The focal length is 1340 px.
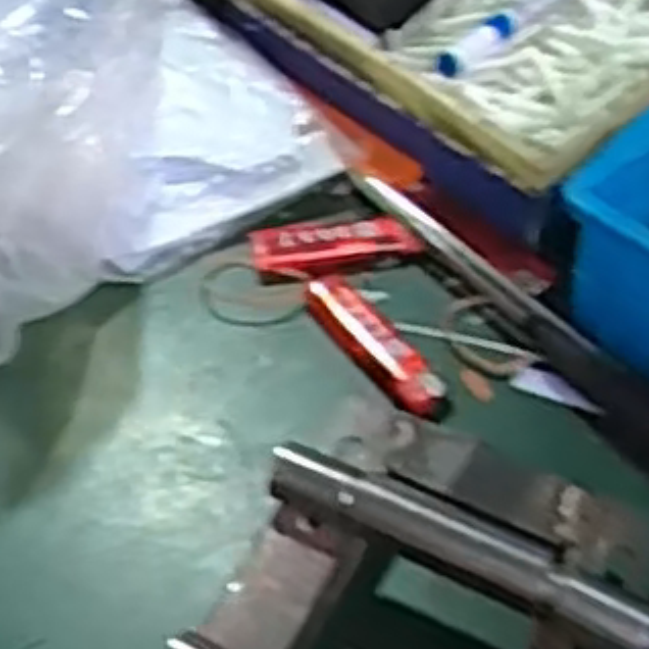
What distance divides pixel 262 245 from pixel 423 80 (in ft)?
0.362

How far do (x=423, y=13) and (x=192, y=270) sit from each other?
184 millimetres

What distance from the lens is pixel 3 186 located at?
22.85 inches

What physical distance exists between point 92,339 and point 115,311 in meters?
0.020

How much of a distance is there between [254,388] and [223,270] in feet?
0.246

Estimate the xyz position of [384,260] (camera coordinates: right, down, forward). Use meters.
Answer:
(0.028, -0.031, 0.642)

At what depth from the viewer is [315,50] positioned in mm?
687

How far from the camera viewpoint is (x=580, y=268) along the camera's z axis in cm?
58.1

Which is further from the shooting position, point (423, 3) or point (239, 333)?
point (423, 3)

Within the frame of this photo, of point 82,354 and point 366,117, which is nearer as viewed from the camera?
point 82,354

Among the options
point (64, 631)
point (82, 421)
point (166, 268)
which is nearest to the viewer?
point (64, 631)

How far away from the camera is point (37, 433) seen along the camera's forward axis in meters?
0.581

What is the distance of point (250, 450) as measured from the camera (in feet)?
1.862

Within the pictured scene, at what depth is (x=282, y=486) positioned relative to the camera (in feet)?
1.660

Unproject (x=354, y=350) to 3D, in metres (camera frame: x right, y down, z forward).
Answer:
(0.013, 0.011, 0.603)

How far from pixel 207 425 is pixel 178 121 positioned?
0.176m

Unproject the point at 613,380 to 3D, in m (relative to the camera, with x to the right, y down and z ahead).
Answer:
(0.122, 0.023, 0.588)

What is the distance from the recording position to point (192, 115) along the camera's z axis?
26.56 inches

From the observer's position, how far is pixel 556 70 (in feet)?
2.141

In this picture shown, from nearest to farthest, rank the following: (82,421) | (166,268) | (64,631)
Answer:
(64,631)
(82,421)
(166,268)

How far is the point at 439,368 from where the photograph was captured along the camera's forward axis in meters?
0.601

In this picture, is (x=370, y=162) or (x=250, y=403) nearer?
(x=250, y=403)
